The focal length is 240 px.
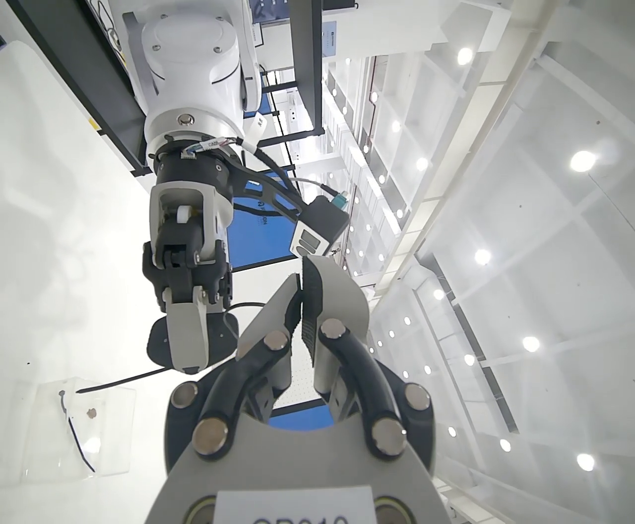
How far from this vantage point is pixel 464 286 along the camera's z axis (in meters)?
3.159

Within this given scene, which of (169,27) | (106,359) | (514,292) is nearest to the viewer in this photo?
(169,27)

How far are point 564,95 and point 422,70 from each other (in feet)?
5.273

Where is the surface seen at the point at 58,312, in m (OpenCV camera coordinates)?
(-0.289, 0.072, 0.258)

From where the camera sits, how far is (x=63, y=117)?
0.968 feet

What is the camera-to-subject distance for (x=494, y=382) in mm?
2968

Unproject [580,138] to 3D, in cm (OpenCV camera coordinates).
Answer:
(216.2, -89.9, 182.1)

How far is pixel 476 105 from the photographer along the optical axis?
2.376 meters

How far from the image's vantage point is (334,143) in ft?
14.101

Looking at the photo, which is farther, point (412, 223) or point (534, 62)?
point (412, 223)

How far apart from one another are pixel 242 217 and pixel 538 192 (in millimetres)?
2658

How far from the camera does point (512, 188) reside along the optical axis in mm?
2419

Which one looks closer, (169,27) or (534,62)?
(169,27)

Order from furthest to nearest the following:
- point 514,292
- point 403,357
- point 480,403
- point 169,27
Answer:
point 403,357, point 480,403, point 514,292, point 169,27

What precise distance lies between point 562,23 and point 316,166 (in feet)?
10.271

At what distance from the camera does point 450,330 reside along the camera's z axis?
11.358 feet

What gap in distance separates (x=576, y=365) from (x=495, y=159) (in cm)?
212.8

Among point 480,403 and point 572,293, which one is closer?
point 572,293

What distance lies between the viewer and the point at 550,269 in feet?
7.086

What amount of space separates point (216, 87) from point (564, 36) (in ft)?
10.237

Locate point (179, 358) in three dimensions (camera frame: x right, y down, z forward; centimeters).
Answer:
(-7.9, 6.4, 14.1)

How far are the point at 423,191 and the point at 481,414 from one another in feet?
10.068

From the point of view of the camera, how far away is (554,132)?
2005 millimetres
